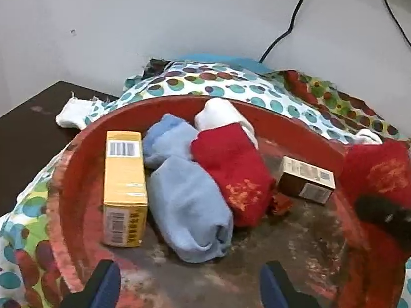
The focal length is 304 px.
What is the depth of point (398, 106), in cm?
46.3
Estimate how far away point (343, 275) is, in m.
0.246
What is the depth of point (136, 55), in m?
0.620
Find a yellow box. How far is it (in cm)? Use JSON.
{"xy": [122, 189], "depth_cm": 21.1}
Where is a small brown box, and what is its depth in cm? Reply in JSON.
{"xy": [306, 180], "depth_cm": 29.6}
